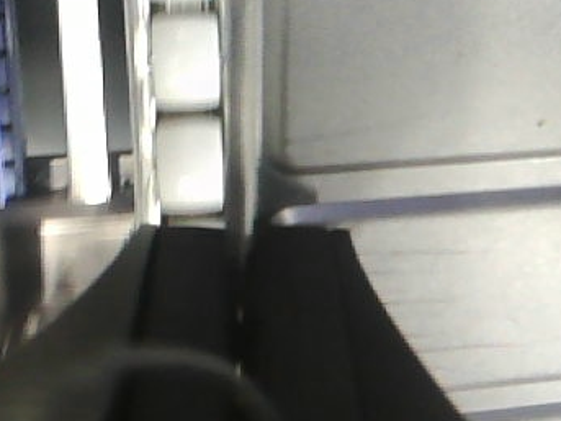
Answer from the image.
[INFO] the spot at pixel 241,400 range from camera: 0.078 metres
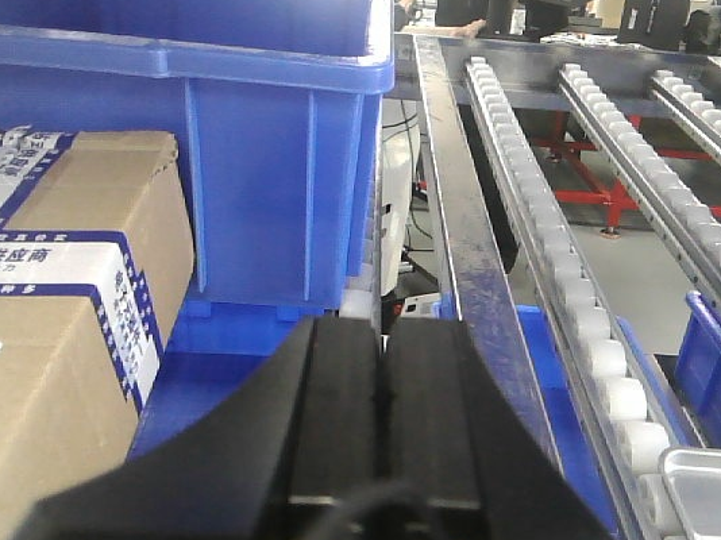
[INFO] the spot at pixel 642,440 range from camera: 0.351 metres
